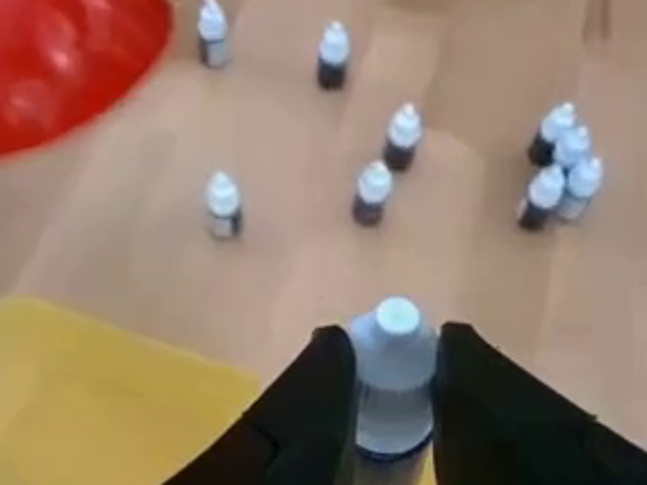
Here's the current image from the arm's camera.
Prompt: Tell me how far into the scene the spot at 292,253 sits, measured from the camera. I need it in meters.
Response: about 0.42 m

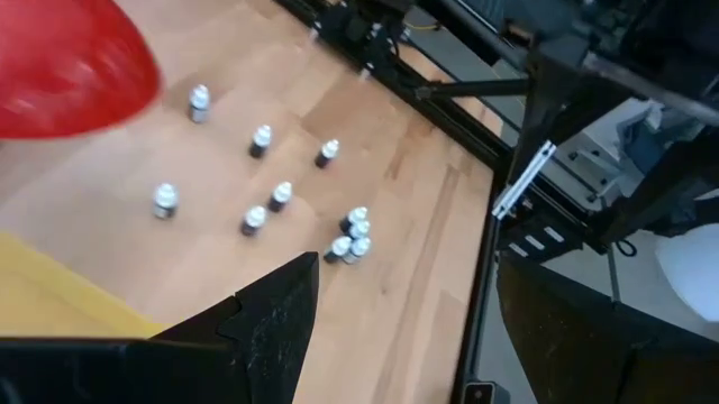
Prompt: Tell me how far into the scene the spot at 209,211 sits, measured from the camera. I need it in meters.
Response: about 0.38 m

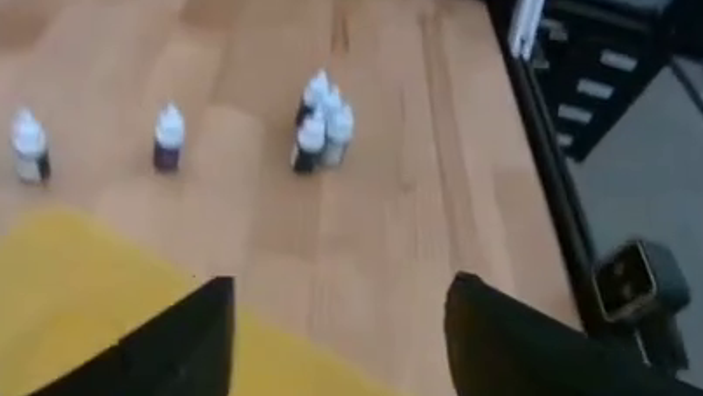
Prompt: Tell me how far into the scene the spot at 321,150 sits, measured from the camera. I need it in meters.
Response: about 0.41 m

